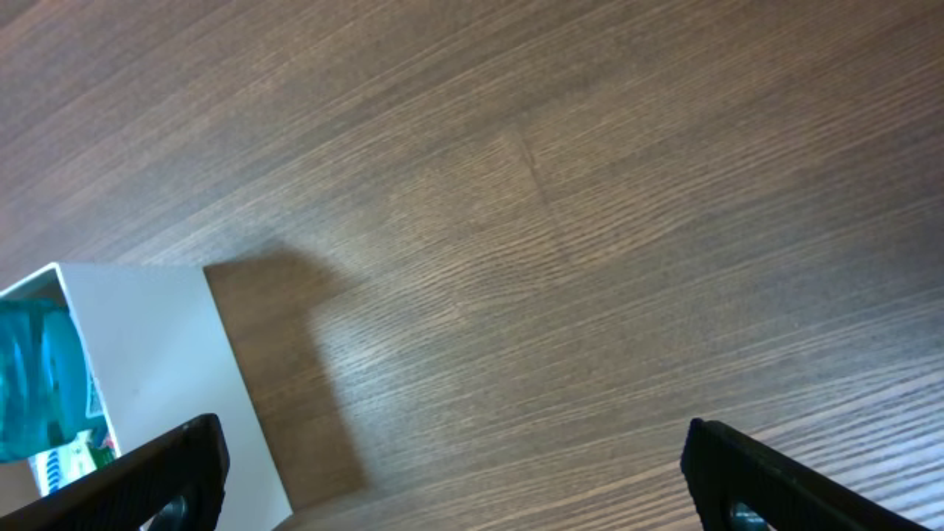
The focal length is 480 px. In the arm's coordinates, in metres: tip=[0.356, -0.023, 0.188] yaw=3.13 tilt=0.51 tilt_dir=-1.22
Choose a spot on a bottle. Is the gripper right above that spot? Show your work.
Bottle: pixel (50, 407)
Spot straight below the gripper: (535, 337)
Error right in the image ≈ -0.226 m
Error up in the image ≈ -0.029 m
Image right, in the arm's axes = (cos(yaw), sin(yaw)) = (cos(3.13), sin(3.13)) = (-1.000, 0.012)
Image up, in the arm's axes = (-sin(yaw), cos(yaw)) = (-0.012, -1.000)
Move = error right × image right + error up × image up = -0.226 × (-1.000, 0.012) + (-0.029) × (-0.012, -1.000) = (0.226, 0.026) m
New position = tip + move = (0.356, -0.023) + (0.226, 0.026) = (0.582, 0.003) m
Length of the move = √(0.226² + 0.026²) = 0.227 m
Lined up (within 0.02 m)? 0.227 ≥ 0.02, so no
